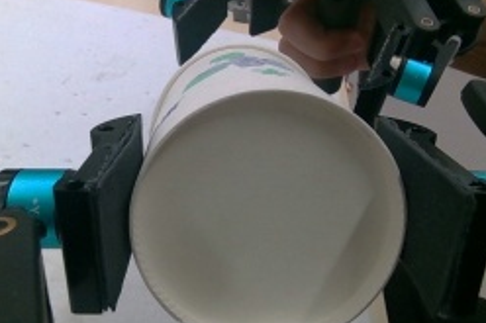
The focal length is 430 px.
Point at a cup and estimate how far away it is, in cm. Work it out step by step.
Position in the image: (267, 206)
Edge pixels: (141, 169), (403, 236)
Apparent size = √((403 − 141)² + (236 − 169)²) = 270 px
True size ≈ 5.1 cm
Distance from the camera = focal length × true size / apparent size = 430 × 5.1 / 270 = 8.1 cm
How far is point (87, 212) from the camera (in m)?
0.07
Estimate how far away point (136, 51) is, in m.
0.41
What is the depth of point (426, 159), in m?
0.08
